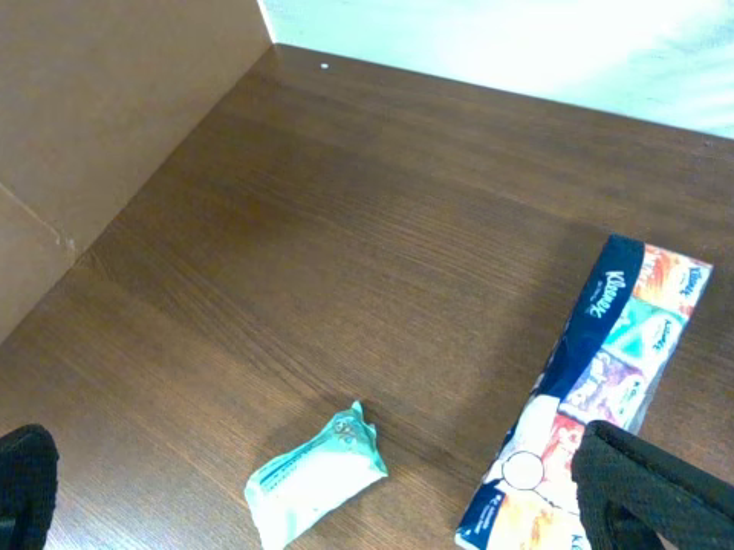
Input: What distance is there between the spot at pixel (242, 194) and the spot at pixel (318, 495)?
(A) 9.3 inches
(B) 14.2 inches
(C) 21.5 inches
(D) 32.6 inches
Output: (B)
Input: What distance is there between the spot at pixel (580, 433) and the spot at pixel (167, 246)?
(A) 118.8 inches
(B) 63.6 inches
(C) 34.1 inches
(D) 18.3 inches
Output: (D)
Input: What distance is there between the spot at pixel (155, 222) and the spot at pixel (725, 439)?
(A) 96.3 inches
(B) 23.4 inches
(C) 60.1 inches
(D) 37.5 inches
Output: (B)
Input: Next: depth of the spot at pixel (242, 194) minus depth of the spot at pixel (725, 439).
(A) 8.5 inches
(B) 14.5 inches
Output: (A)
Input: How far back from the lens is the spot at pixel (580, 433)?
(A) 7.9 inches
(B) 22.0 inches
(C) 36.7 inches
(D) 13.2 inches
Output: (D)
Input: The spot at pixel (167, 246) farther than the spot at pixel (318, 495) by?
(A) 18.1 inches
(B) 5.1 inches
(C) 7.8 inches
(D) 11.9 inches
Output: (C)
